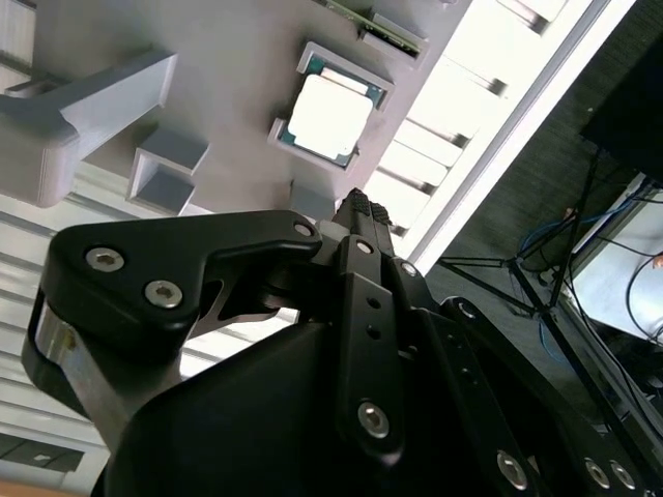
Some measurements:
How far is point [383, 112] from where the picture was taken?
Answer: 26.0 centimetres
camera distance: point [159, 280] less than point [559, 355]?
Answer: yes
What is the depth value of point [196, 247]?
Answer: 8.8 centimetres
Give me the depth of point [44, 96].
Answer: 14.2 centimetres
